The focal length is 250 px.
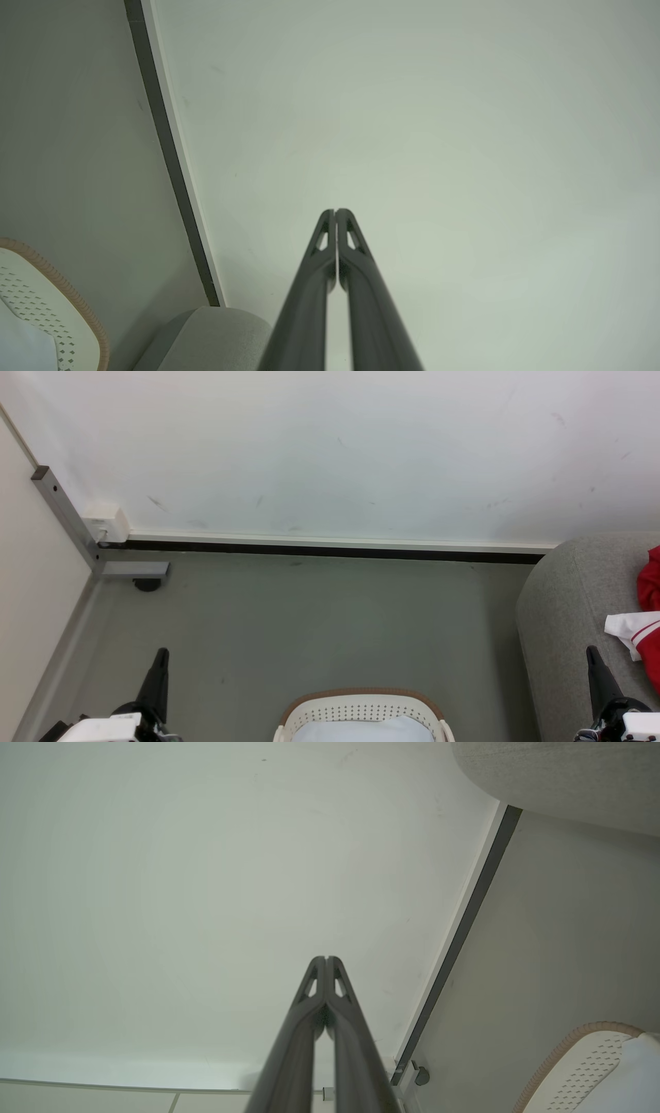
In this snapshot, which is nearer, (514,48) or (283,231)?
(514,48)

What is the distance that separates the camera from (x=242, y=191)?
0.746 m

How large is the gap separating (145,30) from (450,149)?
0.795m

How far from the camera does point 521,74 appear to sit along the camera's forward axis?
1.867 feet

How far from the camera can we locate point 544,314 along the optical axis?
0.928 metres

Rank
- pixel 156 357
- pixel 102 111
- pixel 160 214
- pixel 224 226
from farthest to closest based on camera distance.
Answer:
pixel 224 226 → pixel 160 214 → pixel 156 357 → pixel 102 111

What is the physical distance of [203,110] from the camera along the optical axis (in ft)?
2.098

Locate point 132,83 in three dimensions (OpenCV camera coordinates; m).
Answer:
(-0.478, -0.278, 0.583)

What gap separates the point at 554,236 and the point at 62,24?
4.312ft

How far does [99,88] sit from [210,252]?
0.550m

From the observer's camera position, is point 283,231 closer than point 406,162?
No

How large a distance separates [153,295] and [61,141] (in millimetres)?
449

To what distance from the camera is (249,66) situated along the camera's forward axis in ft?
1.934

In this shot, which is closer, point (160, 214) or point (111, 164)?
point (111, 164)

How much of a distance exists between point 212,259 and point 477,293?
950 millimetres

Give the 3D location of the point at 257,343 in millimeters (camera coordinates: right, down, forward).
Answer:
(-187, 374, 635)

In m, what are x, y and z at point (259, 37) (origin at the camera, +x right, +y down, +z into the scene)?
(-0.161, -0.366, 0.560)

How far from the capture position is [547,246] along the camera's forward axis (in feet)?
2.557

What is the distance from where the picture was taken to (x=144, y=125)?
2.057ft

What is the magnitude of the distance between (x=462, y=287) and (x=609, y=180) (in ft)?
1.758

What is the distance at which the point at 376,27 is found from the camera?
1.788ft

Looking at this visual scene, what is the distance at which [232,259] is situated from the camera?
86.9 centimetres

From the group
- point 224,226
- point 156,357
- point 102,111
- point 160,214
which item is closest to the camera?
point 102,111
